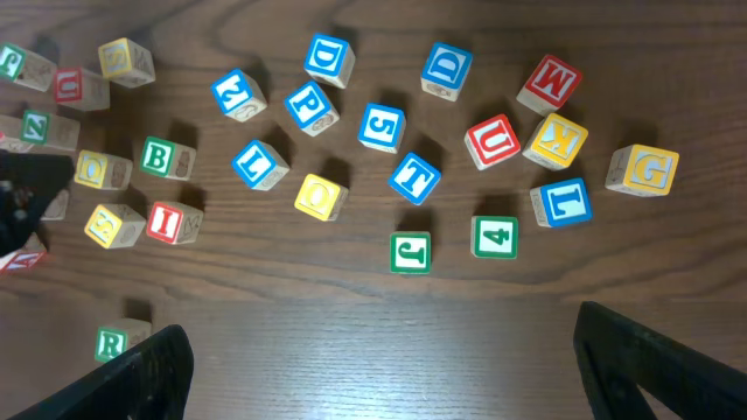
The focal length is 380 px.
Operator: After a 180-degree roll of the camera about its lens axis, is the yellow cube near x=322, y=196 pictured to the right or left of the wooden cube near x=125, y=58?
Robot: left
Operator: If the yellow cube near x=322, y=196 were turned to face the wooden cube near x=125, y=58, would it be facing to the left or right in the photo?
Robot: left
